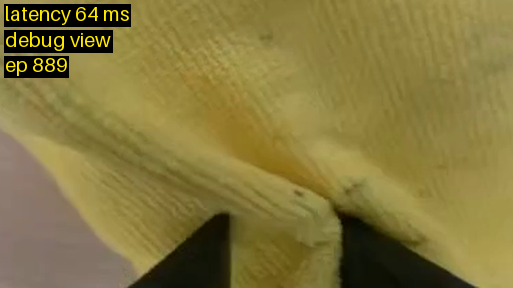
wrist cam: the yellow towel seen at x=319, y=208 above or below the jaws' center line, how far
up: 0.012 m

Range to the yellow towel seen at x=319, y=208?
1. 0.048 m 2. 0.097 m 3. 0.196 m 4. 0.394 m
2. 0.097 m

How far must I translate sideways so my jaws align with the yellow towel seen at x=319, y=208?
right: 0.004 m

